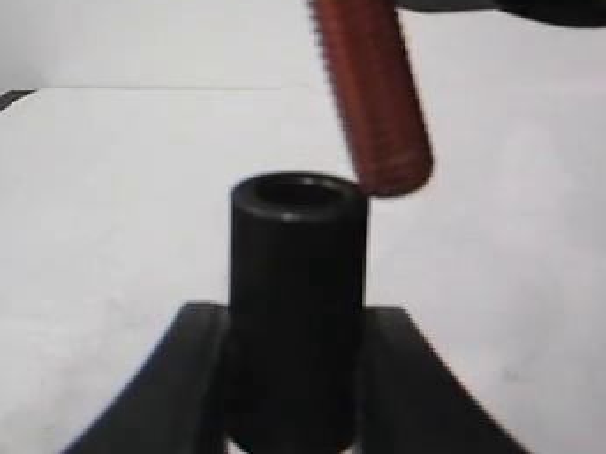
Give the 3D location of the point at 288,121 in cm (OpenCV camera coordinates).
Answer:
(-1.2, -8.8, 72.0)

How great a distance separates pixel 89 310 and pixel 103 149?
24.1cm

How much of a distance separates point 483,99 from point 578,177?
0.511ft

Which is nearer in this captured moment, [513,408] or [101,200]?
[513,408]

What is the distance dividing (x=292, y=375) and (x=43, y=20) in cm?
78.6

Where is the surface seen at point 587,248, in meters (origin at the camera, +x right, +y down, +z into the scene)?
(0.159, 0.011, 0.499)

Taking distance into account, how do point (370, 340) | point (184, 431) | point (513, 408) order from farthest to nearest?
point (513, 408)
point (370, 340)
point (184, 431)

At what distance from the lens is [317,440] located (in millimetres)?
111

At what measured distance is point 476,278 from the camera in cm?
48.7

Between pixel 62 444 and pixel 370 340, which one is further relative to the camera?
pixel 62 444

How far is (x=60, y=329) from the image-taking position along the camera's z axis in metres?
0.495

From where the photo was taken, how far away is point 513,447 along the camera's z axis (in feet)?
0.280

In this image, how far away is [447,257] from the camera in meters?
0.510

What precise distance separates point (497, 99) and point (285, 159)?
0.186 metres

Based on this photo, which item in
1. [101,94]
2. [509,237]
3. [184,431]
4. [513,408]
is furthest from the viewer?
[101,94]

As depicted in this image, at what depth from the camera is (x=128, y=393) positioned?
0.305 ft

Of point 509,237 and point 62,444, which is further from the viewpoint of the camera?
point 509,237

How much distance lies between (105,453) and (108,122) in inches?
28.05

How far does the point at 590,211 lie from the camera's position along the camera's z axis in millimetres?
535

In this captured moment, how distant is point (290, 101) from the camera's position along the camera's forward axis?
75.5 centimetres

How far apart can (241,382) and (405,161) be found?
0.035 metres

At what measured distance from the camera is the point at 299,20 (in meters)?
0.724

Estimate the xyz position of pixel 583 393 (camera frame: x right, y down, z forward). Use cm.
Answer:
(12.3, 7.2, 39.9)
